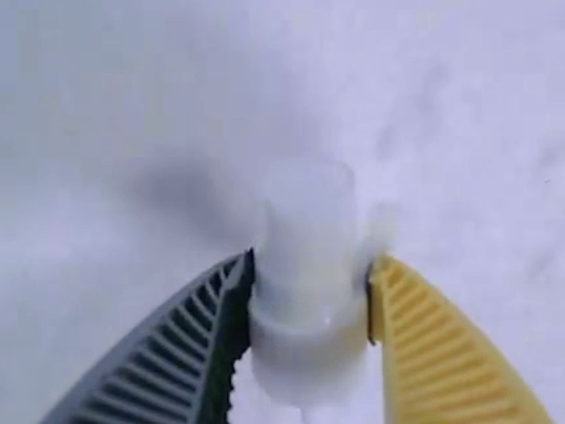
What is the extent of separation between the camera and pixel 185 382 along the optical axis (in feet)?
0.31

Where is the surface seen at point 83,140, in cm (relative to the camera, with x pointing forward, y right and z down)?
(14.1, -4.6, -1.7)

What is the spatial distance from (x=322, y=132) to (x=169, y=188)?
39 mm

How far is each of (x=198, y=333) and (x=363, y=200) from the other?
0.06m

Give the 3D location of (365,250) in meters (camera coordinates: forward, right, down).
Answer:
(0.144, 0.020, 0.009)

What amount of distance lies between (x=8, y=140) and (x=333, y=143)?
7.5cm

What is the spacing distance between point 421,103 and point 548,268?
0.05m

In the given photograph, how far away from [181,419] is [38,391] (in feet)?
0.27

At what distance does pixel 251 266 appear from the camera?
0.415 feet

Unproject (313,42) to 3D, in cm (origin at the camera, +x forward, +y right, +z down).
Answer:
(13.4, 0.7, -3.9)

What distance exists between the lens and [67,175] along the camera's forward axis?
0.469ft

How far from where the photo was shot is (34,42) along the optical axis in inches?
5.40

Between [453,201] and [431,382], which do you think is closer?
[431,382]

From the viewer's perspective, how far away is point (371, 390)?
0.15 m

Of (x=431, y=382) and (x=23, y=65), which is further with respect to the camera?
(x=23, y=65)

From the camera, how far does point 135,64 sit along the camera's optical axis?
13.7 centimetres

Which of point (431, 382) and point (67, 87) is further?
point (67, 87)

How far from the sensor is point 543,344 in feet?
0.48

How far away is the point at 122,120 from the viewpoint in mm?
140

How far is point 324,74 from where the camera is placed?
0.14m

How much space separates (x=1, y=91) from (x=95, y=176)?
1.10 inches
